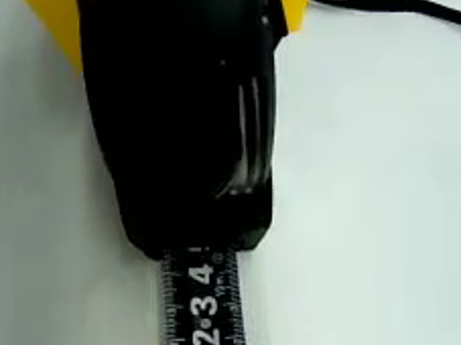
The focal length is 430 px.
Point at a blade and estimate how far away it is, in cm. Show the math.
Position in the image: (206, 327)
Endpoints: (164, 334), (243, 328)
Size in the image = √((243 - 164)² + (334 - 328)²) = 79 px
Physical size ≈ 2.3 cm
Distance from the camera = focal length · physical size / size in the image = 430 · 2.3 / 79 = 12.5 cm
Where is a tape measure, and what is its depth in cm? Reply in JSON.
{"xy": [191, 88], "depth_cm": 8.9}
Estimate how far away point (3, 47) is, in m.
0.191
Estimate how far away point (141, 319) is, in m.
0.135
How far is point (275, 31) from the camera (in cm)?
11.6
